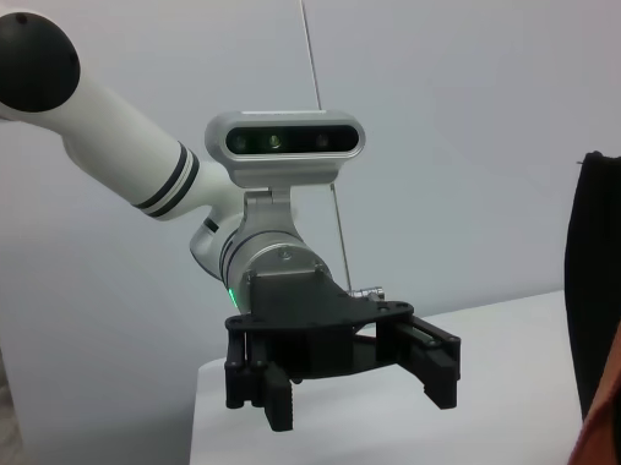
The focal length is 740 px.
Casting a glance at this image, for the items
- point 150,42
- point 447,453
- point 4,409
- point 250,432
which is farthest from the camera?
point 4,409

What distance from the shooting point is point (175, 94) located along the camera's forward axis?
32.83 inches

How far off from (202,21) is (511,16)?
0.36 metres

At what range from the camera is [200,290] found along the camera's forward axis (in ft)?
2.83

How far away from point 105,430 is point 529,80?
64.3 cm

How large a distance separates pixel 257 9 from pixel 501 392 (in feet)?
1.60

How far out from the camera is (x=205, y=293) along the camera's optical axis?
2.829 ft

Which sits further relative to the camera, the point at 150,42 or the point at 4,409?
the point at 4,409

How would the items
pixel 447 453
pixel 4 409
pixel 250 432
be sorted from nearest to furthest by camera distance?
pixel 447 453
pixel 250 432
pixel 4 409

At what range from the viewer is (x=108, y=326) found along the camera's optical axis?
856 millimetres

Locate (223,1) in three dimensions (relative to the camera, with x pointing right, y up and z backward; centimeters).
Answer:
(-9.6, 25.6, -82.6)

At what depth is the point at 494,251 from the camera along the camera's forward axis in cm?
89.8

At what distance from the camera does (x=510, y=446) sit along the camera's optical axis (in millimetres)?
534

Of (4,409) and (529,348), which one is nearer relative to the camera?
(529,348)

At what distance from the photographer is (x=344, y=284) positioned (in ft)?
2.90

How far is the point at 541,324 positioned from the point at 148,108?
491 mm

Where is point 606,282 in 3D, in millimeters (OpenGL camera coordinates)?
(115, -19, -288)

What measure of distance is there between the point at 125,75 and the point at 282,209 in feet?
1.29

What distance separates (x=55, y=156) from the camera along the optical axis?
830 mm

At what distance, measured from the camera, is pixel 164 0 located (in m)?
0.82

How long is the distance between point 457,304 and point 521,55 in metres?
0.30

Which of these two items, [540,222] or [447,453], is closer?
[447,453]

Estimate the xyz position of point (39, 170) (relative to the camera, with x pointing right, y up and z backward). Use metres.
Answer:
(-0.299, 0.069, -0.831)
